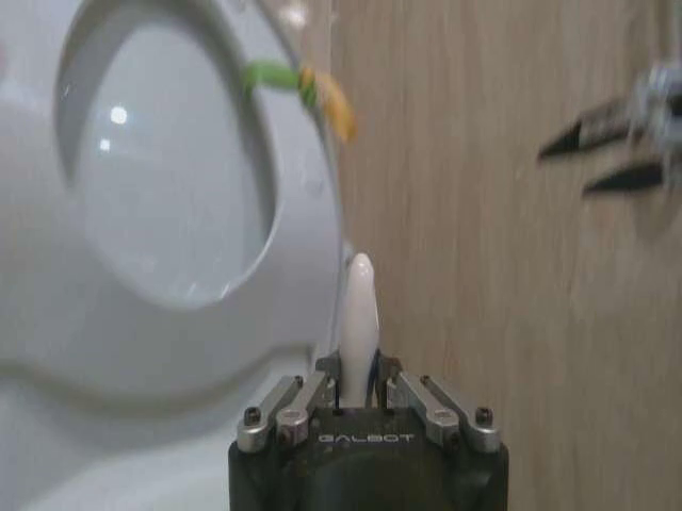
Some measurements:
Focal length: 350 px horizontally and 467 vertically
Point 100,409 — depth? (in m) about 0.269 metres
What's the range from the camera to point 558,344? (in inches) about 20.4 inches
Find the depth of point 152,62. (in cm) about 40.6 centimetres
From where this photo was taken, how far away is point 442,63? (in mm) about 735 millimetres
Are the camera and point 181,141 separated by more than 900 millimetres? no
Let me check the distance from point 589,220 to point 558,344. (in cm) about 14.6 centimetres
